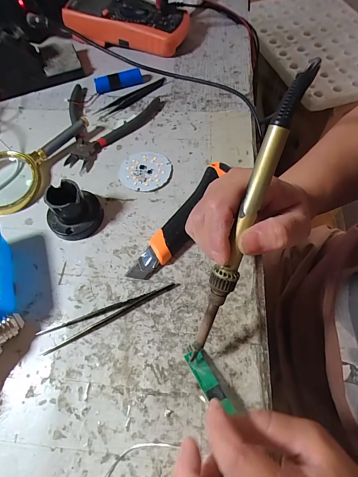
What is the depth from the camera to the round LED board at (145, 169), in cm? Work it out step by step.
Edge pixels: (118, 172), (172, 172)
True size across the view: about 6.4 cm
Size in pixels = 172 - 118 = 54 px
Focal length: about 290 px
Distance = focal length * true size / size in pixels = 290 * 6.4 / 54 = 34.4 cm
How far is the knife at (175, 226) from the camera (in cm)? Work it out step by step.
Edge pixels: (229, 166), (137, 279)
True size across the view: about 15.1 cm
Size in pixels = sqrt((229 - 137)^2 + (279 - 166)^2) = 146 px
Distance = focal length * true size / size in pixels = 290 * 15.1 / 146 = 30.0 cm
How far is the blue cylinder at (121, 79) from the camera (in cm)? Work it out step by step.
Edge pixels: (95, 87), (142, 75)
True size across the view: about 6.8 cm
Size in pixels = sqrt((142 - 95)^2 + (87 - 75)^2) = 49 px
Distance = focal length * true size / size in pixels = 290 * 6.8 / 49 = 40.2 cm
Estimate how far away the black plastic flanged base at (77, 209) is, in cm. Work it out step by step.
Edge pixels: (70, 179), (70, 240)
True size across the view: about 6.3 cm
Size in pixels = 240 - 179 = 61 px
Distance = focal length * true size / size in pixels = 290 * 6.3 / 61 = 30.0 cm
